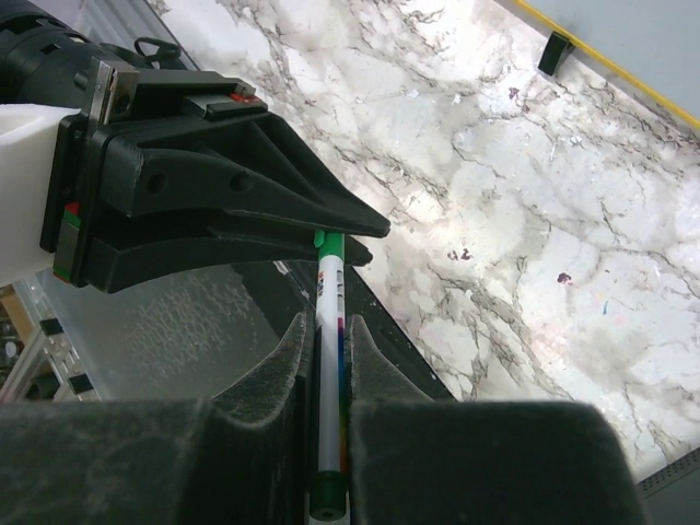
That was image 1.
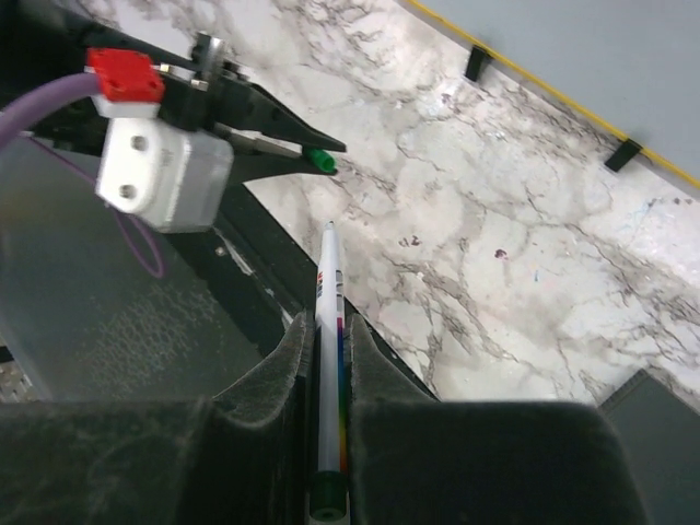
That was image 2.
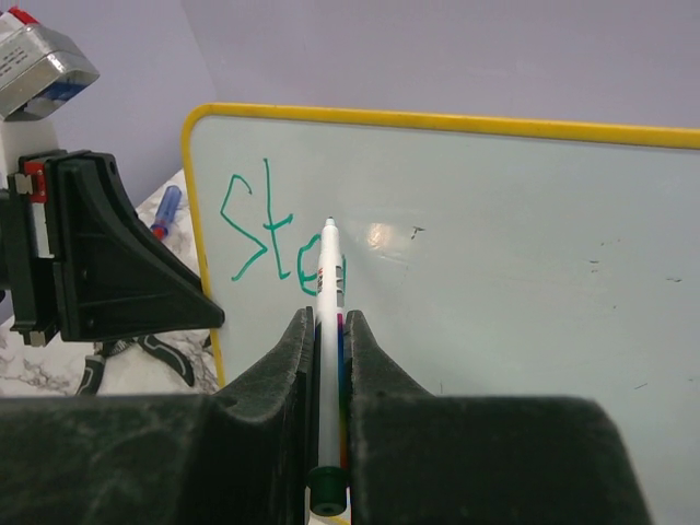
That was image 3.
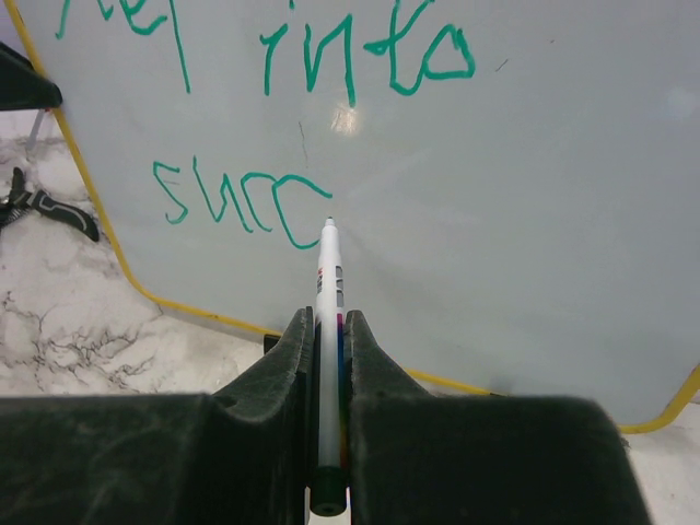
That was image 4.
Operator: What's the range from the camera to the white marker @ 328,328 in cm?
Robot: 13.5
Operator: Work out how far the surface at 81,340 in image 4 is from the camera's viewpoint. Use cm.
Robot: 33.7
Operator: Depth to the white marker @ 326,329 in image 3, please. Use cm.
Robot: 13.3
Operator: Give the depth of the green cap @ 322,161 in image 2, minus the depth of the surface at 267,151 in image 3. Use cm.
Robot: 7.9
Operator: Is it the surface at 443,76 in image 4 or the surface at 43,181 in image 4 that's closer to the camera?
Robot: surface at 443,76 in image 4
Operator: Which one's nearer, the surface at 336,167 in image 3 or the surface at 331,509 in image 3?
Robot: surface at 331,509 in image 3
